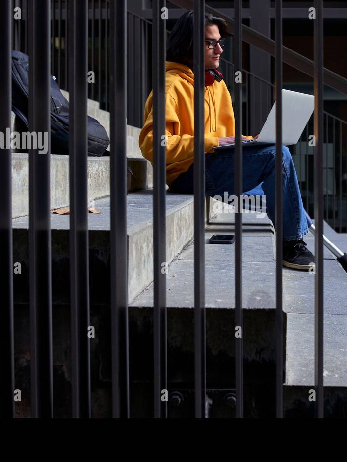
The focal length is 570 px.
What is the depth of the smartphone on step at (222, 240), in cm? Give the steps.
Endpoints: (208, 239), (234, 240)
Real span ≈ 13.8 cm
Span in the image = √((234 − 208)² + (240 − 239)²) = 26 px
Distance = focal length × real span / span in the image = 570 × 13.8 / 26 = 302.5 cm
